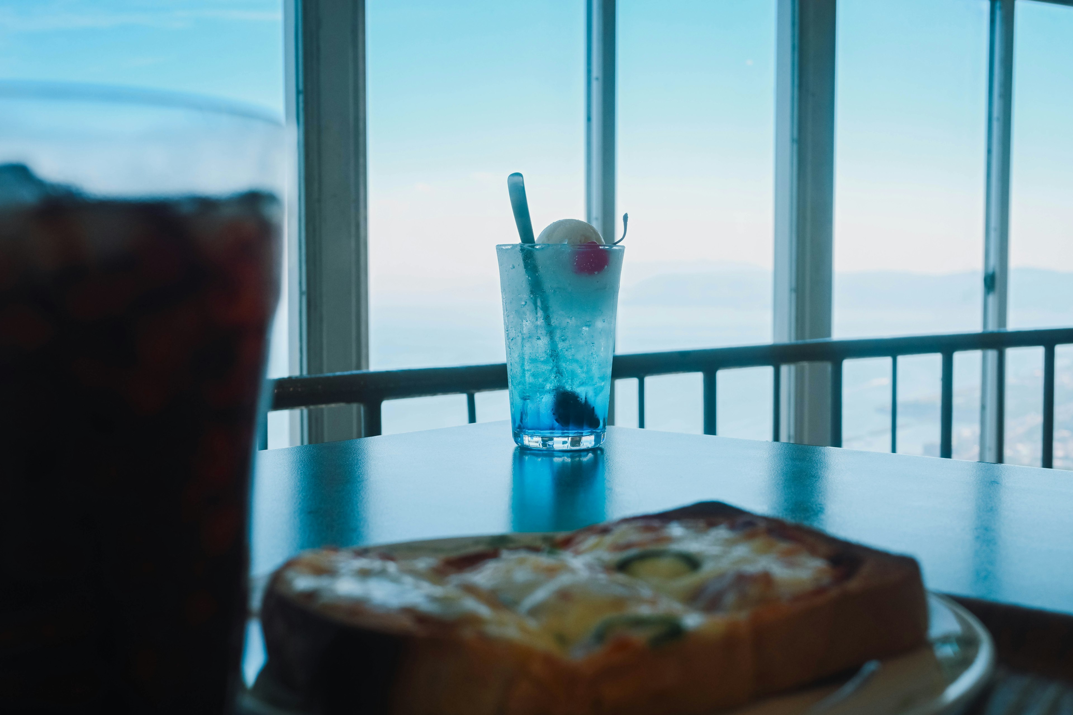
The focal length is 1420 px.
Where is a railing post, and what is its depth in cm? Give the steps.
Pixel: (1048, 406)
Edges: (1048, 345), (1048, 469)
Size in the image = 469 - 345 = 124 px
Physical size ~ 16.5 cm
Depth = focal length * physical size / size in the image = 1420 * 16.5 / 124 = 189.0 cm
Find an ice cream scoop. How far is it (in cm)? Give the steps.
Pixel: (569, 233)
Edges: (540, 233), (599, 233)
Size in the image = 599 - 540 = 59 px
Physical size ~ 3.9 cm
Depth = focal length * physical size / size in the image = 1420 * 3.9 / 59 = 93.9 cm
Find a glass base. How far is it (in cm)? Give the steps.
Pixel: (558, 440)
Edges: (514, 438), (602, 441)
Size in the image = sqrt((602 - 514)**2 + (441 - 438)**2) = 88 px
Physical size ~ 6.0 cm
Depth = focal length * physical size / size in the image = 1420 * 6.0 / 88 = 96.8 cm
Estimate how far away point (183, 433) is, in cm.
49.9
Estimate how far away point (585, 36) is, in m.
2.535
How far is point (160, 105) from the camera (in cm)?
48.7
